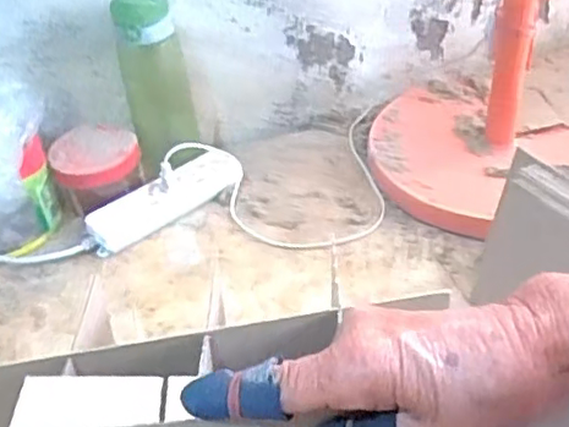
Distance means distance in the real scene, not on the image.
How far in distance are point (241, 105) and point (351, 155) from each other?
0.168 meters

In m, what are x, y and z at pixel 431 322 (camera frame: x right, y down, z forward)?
(0.058, 0.043, 0.277)

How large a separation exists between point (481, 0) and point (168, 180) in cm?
47.6

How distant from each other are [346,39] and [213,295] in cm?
49.9

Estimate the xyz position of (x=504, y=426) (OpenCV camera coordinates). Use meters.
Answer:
(0.082, 0.079, 0.260)

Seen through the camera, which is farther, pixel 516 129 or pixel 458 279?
pixel 516 129

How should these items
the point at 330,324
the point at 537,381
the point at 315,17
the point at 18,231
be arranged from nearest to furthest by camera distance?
the point at 537,381
the point at 330,324
the point at 18,231
the point at 315,17

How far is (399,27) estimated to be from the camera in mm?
951

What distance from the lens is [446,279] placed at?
2.408 ft

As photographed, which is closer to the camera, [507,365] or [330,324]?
[507,365]

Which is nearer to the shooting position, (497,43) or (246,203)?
(497,43)

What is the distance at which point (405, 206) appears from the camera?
812 millimetres

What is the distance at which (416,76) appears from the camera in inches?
38.99

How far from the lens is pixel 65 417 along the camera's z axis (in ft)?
1.446

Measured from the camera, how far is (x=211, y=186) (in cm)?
86.3

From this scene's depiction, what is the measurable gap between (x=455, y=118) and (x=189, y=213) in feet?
1.227

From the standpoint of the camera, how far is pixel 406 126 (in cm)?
91.0

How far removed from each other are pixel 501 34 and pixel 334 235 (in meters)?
0.283

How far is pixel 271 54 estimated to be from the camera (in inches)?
36.68

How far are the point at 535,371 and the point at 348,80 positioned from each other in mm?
751

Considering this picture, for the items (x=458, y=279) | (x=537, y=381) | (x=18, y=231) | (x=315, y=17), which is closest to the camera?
(x=537, y=381)

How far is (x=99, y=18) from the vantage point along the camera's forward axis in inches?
33.99

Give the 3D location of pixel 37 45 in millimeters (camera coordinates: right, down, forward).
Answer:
(-302, -205, 861)
